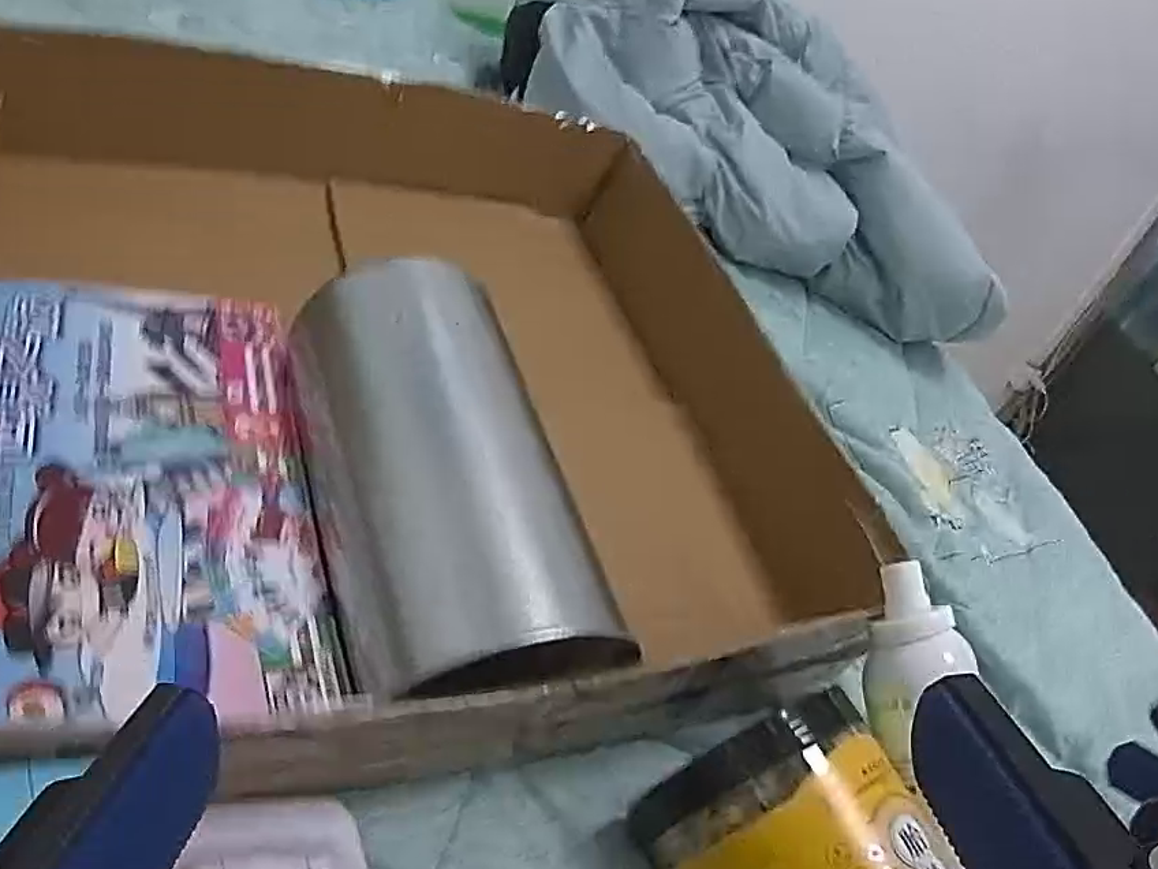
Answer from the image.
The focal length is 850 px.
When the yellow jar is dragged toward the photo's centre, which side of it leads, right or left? Left
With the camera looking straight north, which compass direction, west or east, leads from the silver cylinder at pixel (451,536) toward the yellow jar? East
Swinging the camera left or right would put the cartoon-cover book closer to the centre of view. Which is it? Left
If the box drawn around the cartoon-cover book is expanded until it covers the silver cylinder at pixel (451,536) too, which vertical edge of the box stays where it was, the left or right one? Left
